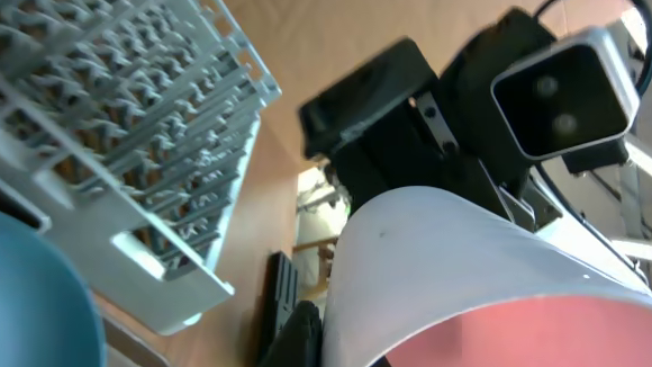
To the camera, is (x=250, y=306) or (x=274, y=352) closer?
(x=274, y=352)

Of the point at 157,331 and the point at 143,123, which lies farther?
the point at 143,123

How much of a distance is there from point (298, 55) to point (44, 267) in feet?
2.071

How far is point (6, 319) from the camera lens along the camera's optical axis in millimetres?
242

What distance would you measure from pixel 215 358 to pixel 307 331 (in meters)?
0.408

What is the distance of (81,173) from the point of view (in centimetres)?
26.6

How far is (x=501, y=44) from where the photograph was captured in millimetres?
207

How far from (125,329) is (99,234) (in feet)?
0.310

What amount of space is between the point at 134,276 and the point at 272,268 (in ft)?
1.019

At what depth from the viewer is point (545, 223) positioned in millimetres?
275

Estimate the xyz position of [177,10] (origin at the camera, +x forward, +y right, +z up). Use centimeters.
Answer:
(62.0, -25.4, 29.4)

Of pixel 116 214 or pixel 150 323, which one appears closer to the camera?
pixel 116 214

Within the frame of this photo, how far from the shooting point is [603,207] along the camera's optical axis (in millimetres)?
3079

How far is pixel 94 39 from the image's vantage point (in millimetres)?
427

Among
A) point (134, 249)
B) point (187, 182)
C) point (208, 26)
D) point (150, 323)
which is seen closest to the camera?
point (134, 249)

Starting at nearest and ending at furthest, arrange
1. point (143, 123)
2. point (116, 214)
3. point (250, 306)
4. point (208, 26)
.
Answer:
point (116, 214)
point (143, 123)
point (250, 306)
point (208, 26)

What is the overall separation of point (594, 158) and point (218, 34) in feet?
2.078

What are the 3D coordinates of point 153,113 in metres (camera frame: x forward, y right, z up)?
(0.463, -0.220, 0.090)

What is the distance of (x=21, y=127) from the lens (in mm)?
243

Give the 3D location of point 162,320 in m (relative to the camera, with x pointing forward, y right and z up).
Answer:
(0.348, -0.159, -0.133)

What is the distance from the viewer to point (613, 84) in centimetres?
13.8

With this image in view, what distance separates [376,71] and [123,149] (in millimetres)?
340

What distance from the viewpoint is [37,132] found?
0.806ft
